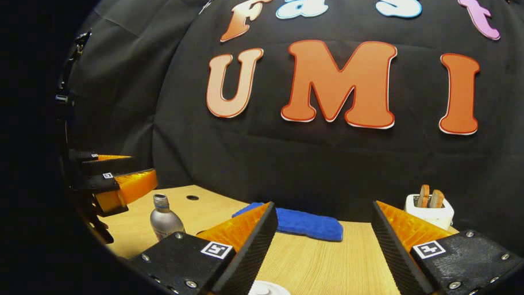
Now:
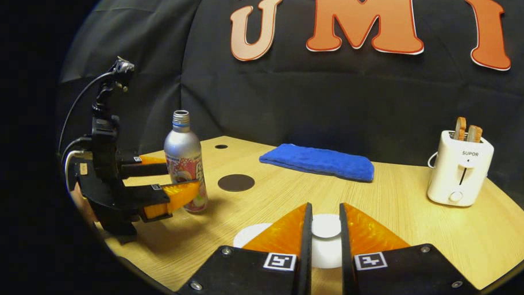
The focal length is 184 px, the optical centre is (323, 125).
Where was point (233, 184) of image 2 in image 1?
hidden
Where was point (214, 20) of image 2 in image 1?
[193, 62]
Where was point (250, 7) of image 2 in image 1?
[230, 57]
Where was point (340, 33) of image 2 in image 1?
[315, 103]
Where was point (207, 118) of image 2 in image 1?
[177, 165]
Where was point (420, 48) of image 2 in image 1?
[391, 122]
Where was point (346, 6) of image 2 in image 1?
[324, 73]
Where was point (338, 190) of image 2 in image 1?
[310, 249]
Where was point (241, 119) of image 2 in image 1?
[212, 173]
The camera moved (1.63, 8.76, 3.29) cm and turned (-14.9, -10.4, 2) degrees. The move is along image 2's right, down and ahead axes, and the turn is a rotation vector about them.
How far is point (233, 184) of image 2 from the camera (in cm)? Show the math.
Match in image 1: hidden, so can't triangulate
Depth by eye ≈ 39.4 cm
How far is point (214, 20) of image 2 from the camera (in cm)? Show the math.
Match in image 1: (193, 62)
Lens distortion: too large to triangulate
Depth by eye ≈ 68.1 cm
